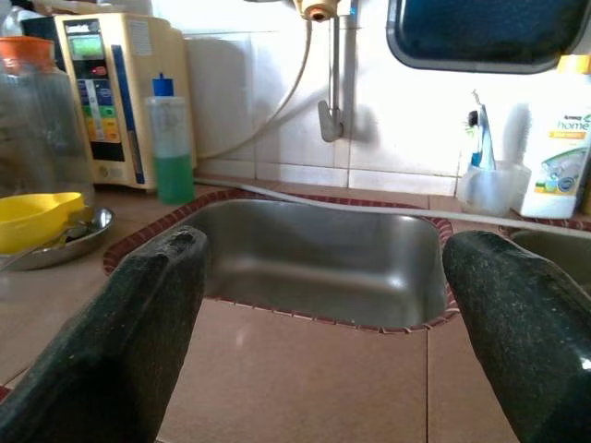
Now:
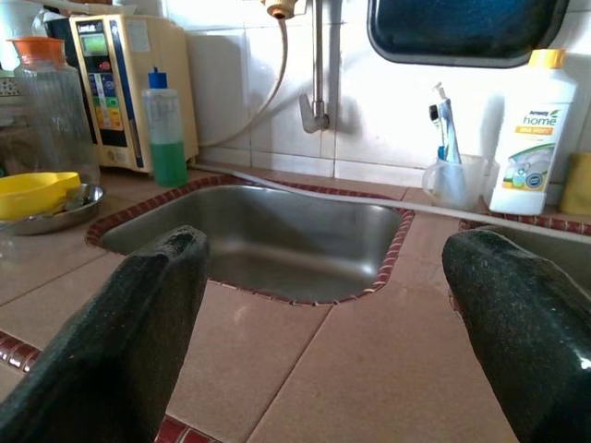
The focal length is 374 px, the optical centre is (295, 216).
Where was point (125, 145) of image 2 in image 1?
[121, 159]
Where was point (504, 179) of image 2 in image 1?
[536, 184]
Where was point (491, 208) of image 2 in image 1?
[522, 213]
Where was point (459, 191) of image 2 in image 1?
[494, 197]
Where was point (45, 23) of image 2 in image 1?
[20, 22]
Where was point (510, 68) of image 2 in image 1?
[534, 74]
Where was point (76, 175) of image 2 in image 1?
[78, 197]
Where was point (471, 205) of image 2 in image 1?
[505, 211]
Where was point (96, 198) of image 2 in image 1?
[104, 222]
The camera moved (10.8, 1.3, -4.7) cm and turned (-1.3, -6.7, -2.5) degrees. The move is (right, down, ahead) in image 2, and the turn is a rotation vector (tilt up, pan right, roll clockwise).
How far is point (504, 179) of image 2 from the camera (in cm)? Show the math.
Same point in image 1: (536, 184)
Lens distortion: small
With the camera's turn undone = (536, 184) rotated by (1.3, 6.7, 2.5) degrees = (605, 185)
Parallax in x = 605 − 504 = 101 px
Pixels from centre = 605 − 295 = 310 px
Depth = (focal length × move right − pixels from centre × move ahead) / parallax = (374 × 10.8 − 310 × (-4.7)) / 101 = (4039.2 − (-1457)) / 101 = 5496.2 / 101 = 54.4 cm
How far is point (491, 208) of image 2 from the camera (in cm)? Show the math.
Same point in image 1: (522, 213)
Lens distortion: small
With the camera's turn undone = (522, 213) rotated by (1.3, 6.7, 2.5) degrees = (587, 216)
Parallax in x = 587 − 491 = 96 px
Pixels from centre = 587 − 295 = 292 px
Depth = (focal length × move right − pixels from centre × move ahead) / parallax = (374 × 10.8 − 292 × (-4.7)) / 96 = (4039.2 − (-1372.4)) / 96 = 5411.6 / 96 = 56.4 cm
